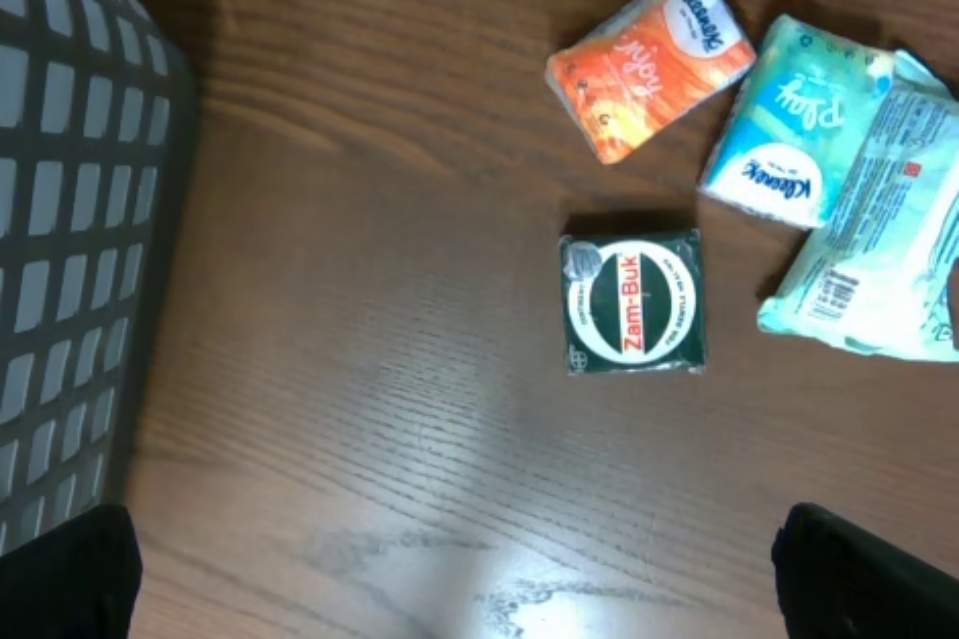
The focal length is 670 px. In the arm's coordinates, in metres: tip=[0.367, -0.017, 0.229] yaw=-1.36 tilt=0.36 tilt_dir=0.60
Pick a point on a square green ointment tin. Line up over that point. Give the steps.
Square green ointment tin: at (633, 276)
Spot straight below the gripper: (519, 320)
Error right in the image ~ 0.051 m
Error up in the image ~ 0.024 m
Image right, in the arm's axes = (cos(yaw), sin(yaw)) = (cos(-1.36), sin(-1.36)) = (0.209, -0.978)
Image up, in the arm's axes = (-sin(yaw), cos(yaw)) = (0.978, 0.209)
Move = error right * image right + error up * image up = 0.051 * (0.209, -0.978) + 0.024 * (0.978, 0.209) = (0.034, -0.045) m
Goal = tip + move = (0.367, -0.017) + (0.034, -0.045) = (0.401, -0.062) m
Distance to move = sqrt(0.034**2 + (-0.045)**2) = 0.056 m
Lined up before moving (within 0.02 m)? 0.056 >= 0.02, so no
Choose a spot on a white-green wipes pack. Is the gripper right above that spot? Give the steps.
White-green wipes pack: at (949, 164)
Spot straight below the gripper: (519, 320)
Error right in the image ~ 0.168 m
Error up in the image ~ 0.071 m
Image right, in the arm's axes = (cos(yaw), sin(yaw)) = (cos(-1.36), sin(-1.36)) = (0.209, -0.978)
Image up, in the arm's axes = (-sin(yaw), cos(yaw)) = (0.978, 0.209)
Move = error right * image right + error up * image up = 0.168 * (0.209, -0.978) + 0.071 * (0.978, 0.209) = (0.105, -0.149) m
Goal = tip + move = (0.367, -0.017) + (0.105, -0.149) = (0.472, -0.166) m
Distance to move = sqrt(0.105**2 + (-0.149)**2) = 0.182 m
Lined up (within 0.02 m)? 0.182 >= 0.02, so no
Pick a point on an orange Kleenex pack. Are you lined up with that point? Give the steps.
Orange Kleenex pack: at (670, 52)
Spot straight below the gripper: (519, 320)
Error right in the image ~ 0.061 m
Error up in the image ~ 0.117 m
Image right, in the arm's axes = (cos(yaw), sin(yaw)) = (cos(-1.36), sin(-1.36)) = (0.209, -0.978)
Image up, in the arm's axes = (-sin(yaw), cos(yaw)) = (0.978, 0.209)
Move = error right * image right + error up * image up = 0.061 * (0.209, -0.978) + 0.117 * (0.978, 0.209) = (0.127, -0.035) m
Goal = tip + move = (0.367, -0.017) + (0.127, -0.035) = (0.494, -0.052) m
Distance to move = sqrt(0.127**2 + (-0.035)**2) = 0.132 m
Lined up (within 0.02 m)? 0.132 >= 0.02, so no
